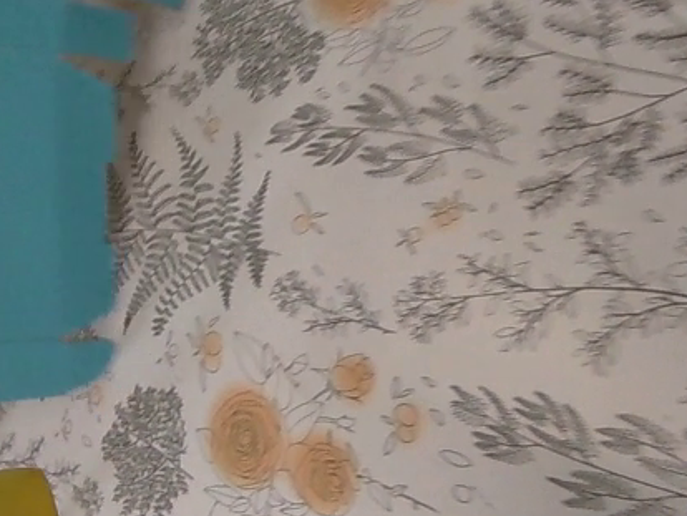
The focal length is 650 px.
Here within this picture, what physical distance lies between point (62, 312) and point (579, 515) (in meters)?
0.23

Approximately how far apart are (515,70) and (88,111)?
0.608 ft

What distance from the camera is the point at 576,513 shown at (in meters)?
0.19

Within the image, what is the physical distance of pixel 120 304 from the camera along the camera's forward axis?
0.32 meters

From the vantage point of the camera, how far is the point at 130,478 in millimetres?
301

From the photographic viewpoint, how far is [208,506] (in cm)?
27.3

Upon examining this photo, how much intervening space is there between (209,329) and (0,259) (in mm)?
89

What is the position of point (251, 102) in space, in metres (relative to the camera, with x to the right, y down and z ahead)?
(-0.041, -0.070, 0.290)

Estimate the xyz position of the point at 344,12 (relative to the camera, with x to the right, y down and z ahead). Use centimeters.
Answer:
(0.0, -10.2, 26.8)

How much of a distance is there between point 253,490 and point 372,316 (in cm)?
8.8

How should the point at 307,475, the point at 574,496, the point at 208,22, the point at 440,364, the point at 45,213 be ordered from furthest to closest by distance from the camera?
the point at 208,22, the point at 45,213, the point at 307,475, the point at 440,364, the point at 574,496

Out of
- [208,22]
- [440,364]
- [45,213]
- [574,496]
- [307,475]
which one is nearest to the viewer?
[574,496]

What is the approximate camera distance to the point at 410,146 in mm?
242

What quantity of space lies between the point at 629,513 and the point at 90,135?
0.26 metres

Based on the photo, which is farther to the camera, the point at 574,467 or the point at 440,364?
the point at 440,364

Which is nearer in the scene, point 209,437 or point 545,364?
point 545,364

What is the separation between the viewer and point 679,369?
0.18 metres

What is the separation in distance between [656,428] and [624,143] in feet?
0.28

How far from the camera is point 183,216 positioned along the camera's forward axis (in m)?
0.30

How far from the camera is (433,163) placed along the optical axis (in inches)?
9.27

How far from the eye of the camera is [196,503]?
0.28 meters

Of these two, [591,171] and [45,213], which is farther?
[45,213]

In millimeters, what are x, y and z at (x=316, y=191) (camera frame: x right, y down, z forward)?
(-11, -27, 263)
